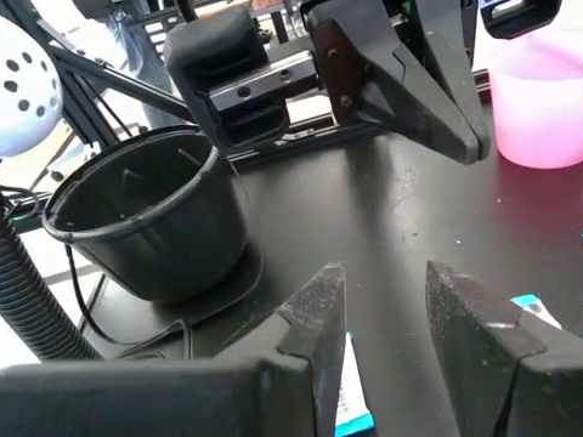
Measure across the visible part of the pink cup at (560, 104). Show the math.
Real size ≈ 16.9 cm
Opposite edges: (558, 166), (563, 29)
Apparent size = √((563 − 558)² + (166 − 29)²) = 137 px
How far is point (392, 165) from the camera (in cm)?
53.5
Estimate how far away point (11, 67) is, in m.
0.134
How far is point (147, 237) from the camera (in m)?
0.343
